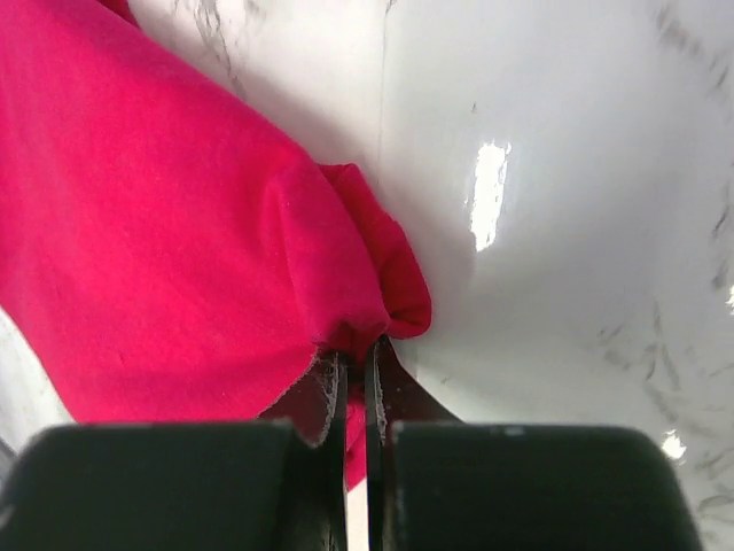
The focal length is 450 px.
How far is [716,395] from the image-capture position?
0.102m

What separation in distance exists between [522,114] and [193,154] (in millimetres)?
107

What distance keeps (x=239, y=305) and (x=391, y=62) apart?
0.316ft

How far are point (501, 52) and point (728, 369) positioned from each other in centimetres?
8.9

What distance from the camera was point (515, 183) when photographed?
113 mm

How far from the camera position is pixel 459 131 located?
0.383 feet

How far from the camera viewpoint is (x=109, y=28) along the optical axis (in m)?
0.165

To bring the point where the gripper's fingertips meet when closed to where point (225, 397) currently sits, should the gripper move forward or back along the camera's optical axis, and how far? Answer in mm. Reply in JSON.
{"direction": "forward", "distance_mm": 32}

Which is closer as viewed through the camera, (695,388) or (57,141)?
(695,388)

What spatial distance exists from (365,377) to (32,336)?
26.4cm

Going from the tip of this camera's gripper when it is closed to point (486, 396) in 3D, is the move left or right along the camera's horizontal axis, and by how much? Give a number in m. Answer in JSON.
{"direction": "right", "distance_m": 0.039}

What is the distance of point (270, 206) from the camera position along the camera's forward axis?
0.466 feet

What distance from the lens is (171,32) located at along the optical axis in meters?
0.165

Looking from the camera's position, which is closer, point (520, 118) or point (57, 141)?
point (520, 118)

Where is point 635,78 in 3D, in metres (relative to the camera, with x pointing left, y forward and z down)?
(-0.057, 0.093, -0.041)

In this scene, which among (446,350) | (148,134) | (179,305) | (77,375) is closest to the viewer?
(446,350)

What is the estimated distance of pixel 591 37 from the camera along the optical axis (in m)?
0.095

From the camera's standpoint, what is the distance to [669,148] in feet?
0.306

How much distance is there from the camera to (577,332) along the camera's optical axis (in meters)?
0.115

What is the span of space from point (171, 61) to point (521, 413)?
0.165 m

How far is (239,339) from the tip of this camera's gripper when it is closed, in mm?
49

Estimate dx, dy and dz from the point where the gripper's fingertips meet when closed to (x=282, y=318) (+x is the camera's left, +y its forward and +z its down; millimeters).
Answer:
(26, 3, -7)

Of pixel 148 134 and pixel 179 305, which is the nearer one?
pixel 148 134

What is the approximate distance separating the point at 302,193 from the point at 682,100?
0.309ft

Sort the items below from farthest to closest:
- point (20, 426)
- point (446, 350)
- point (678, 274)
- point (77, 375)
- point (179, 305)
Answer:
point (20, 426), point (77, 375), point (179, 305), point (446, 350), point (678, 274)

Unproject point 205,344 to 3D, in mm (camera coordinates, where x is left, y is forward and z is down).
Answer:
(64, 180, 27)

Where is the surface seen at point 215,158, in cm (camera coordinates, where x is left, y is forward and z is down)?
(5.0, 14.9, -3.9)
